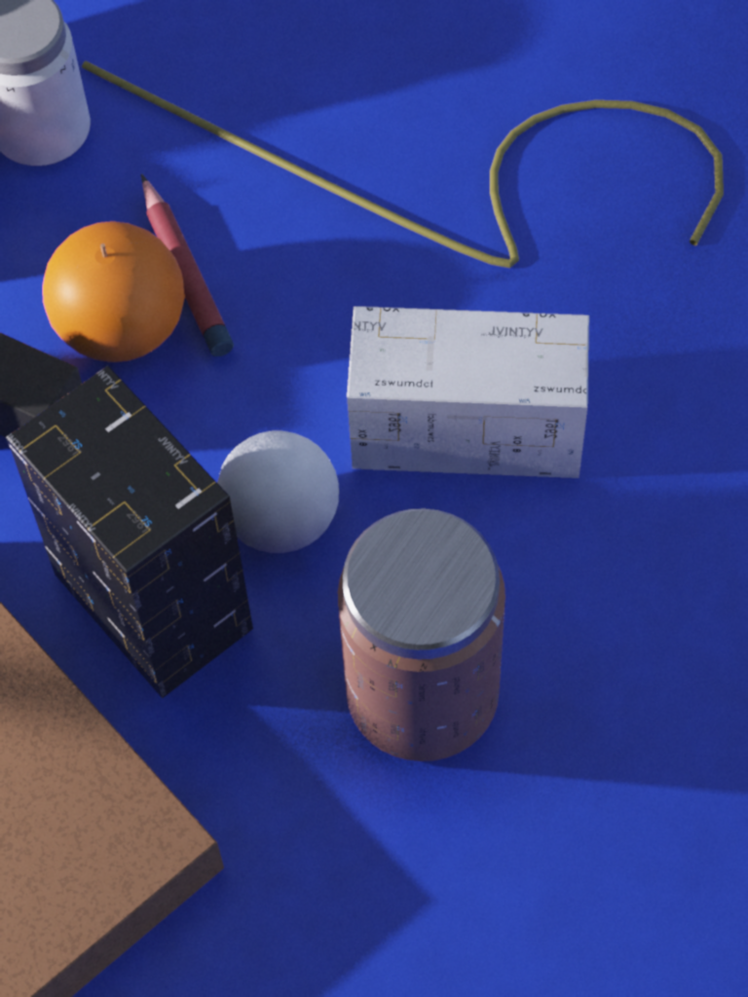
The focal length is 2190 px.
Input: Estimate depth: the jar at (422, 634). (in cm) Tell me briefly.
Output: 103.2 centimetres.
Input: Depth estimate for the point at (207, 464), please. (in cm) Tell me briefly.
Output: The point at (207, 464) sits about 124.3 centimetres away.
Input: So how far away from us is the box at (134, 529) in this picture? (in cm) Tell me briefly.
Output: 104.8 centimetres or so.
Input: depth from camera for the point at (15, 478)
(in cm) Tell me briefly.
Output: It's roughly 124.2 centimetres from the lens.
